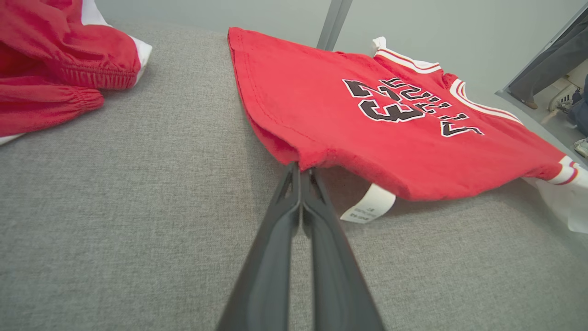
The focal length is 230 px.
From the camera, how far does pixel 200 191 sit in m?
0.153

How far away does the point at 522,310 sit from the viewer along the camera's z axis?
0.170 m

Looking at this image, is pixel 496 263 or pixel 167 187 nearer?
pixel 167 187

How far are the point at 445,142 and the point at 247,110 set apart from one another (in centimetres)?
23.2

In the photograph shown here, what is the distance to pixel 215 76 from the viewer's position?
0.239 m

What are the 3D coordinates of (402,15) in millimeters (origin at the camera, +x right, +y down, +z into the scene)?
(337, -439, 669)

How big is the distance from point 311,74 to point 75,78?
0.239 meters

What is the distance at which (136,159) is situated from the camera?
0.509 ft

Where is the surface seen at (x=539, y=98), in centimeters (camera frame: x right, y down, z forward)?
(204.5, -50.3, 172.6)

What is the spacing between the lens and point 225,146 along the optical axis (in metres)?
0.182

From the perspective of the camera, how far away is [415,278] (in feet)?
0.519

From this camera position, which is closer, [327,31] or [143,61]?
[143,61]

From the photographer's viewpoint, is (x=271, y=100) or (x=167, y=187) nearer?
(x=167, y=187)

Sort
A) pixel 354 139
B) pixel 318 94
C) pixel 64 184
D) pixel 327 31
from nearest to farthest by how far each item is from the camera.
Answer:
1. pixel 64 184
2. pixel 354 139
3. pixel 318 94
4. pixel 327 31

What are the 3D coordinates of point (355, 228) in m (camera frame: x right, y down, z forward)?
(0.048, 0.052, 0.167)

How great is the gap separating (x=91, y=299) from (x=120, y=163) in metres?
0.082

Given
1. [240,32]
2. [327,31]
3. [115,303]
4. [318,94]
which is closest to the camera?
[115,303]

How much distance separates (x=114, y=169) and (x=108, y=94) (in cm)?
8.1

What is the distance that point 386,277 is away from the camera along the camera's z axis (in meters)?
0.152

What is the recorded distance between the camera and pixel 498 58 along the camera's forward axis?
2.821 ft

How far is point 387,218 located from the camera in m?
0.180

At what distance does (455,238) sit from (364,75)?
0.805 ft

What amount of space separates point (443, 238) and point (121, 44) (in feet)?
1.015
